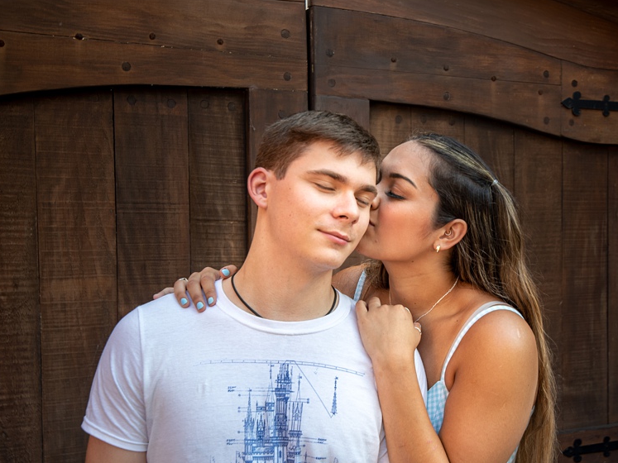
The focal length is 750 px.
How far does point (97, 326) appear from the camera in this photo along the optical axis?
196 centimetres

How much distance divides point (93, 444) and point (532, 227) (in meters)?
1.73

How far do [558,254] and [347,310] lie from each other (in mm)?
1362

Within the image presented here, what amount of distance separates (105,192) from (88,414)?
2.66 ft

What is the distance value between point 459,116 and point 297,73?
1.93 ft

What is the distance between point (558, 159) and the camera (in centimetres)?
259

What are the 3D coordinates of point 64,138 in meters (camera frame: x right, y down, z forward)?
(-0.61, -0.23, 1.94)

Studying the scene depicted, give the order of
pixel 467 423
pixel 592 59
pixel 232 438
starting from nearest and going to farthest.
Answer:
pixel 232 438 → pixel 467 423 → pixel 592 59

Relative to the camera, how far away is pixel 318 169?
134 cm

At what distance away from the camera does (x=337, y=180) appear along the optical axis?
1351 millimetres

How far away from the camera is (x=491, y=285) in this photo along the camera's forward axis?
1770 mm

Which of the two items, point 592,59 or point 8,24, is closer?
point 8,24

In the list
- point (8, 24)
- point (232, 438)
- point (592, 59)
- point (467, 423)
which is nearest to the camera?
point (232, 438)

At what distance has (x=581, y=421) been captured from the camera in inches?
103

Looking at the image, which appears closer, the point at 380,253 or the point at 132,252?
the point at 380,253

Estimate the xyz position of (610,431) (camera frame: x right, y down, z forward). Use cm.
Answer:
(108, 71, 263)

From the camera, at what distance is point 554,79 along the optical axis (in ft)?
8.36

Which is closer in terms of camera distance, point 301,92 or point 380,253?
point 380,253

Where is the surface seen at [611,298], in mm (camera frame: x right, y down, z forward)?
(1092, 243, 2671)

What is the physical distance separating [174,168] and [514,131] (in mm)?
1166

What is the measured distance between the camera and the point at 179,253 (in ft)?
6.72

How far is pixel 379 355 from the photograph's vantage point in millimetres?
1375

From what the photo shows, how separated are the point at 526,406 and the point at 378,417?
1.24 ft
